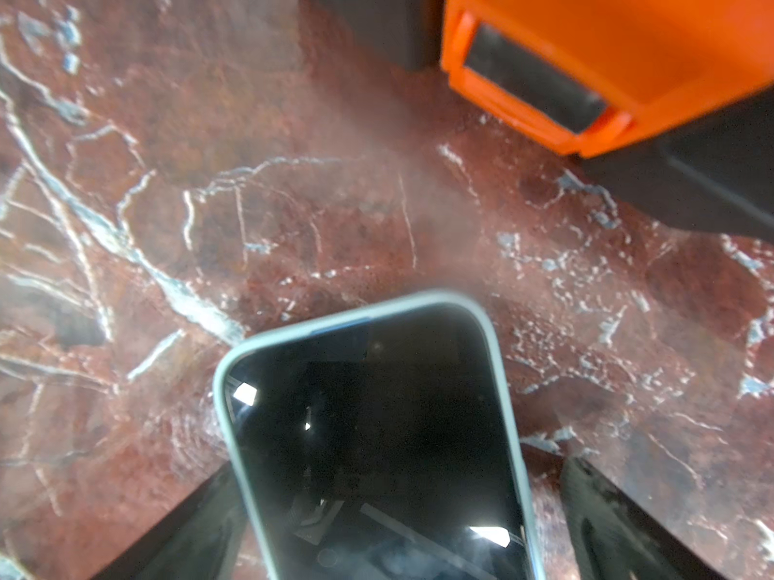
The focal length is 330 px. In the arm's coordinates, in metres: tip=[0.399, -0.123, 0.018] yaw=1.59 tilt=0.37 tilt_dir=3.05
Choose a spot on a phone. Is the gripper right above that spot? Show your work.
Phone: pixel (364, 405)
Where the gripper would land: (404, 472)
Error right in the picture: about -0.012 m
Error up in the picture: about 0.019 m
Picture right, in the arm's axes = (cos(yaw), sin(yaw)) = (cos(1.59), sin(1.59)) = (-0.019, 1.000)
Picture up, in the arm's axes = (-sin(yaw), cos(yaw)) = (-1.000, -0.019)
Move = error right * picture right + error up * picture up = -0.012 * (-0.019, 1.000) + 0.019 * (-1.000, -0.019) = (-0.019, -0.012) m
Target = tip + move = (0.399, -0.123) + (-0.019, -0.012) = (0.380, -0.135) m
Length of the move = sqrt((-0.019)^2 + (-0.012)^2) = 0.022 m
Lined up (within 0.02 m)? 0.022 >= 0.02, so no
